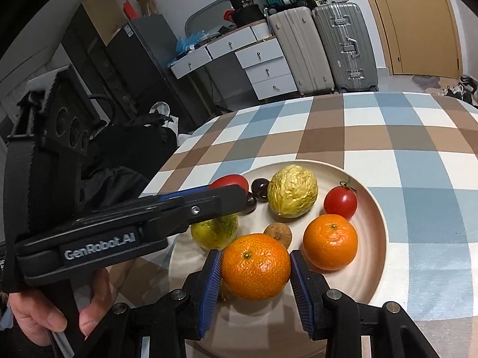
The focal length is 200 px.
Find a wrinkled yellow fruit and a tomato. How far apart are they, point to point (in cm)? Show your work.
Wrinkled yellow fruit: pixel (292, 189), depth ≈ 16.6 cm
Tomato: pixel (340, 201), depth ≈ 15.3 cm
Difference in the image plane ≈ 3.9 cm
Depth difference = 16.6 − 15.3 = 1.3 cm
Distance = √(difference in the image plane² + depth difference²) = √(3.9² + 1.3²) = 4.1 cm
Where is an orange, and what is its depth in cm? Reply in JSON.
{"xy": [255, 262], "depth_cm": 10.3}
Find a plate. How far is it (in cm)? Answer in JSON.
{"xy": [264, 332], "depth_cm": 13.3}
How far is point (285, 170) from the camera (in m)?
0.176
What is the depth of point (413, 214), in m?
0.144
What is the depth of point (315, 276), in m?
0.091
